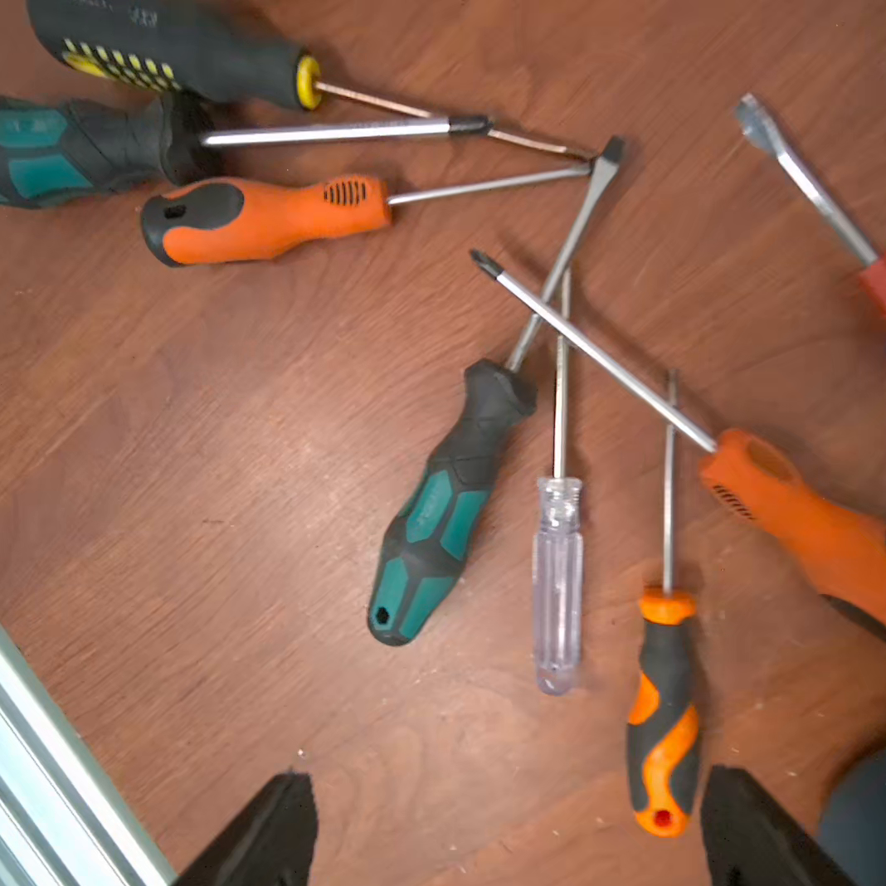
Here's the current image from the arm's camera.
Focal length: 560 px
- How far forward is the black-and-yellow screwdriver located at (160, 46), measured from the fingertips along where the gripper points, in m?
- 0.153 m
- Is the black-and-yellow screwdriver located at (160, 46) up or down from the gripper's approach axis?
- up
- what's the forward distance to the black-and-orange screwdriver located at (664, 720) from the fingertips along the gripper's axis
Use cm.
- 7.5 cm
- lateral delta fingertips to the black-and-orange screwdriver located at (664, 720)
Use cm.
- 4.8 cm to the right
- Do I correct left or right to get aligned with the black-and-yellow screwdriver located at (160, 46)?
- left
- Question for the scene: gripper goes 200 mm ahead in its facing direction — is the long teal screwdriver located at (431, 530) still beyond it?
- no
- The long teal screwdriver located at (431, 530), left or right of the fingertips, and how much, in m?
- 0.030 m to the left
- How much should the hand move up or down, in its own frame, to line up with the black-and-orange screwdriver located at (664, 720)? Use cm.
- 6.1 cm down
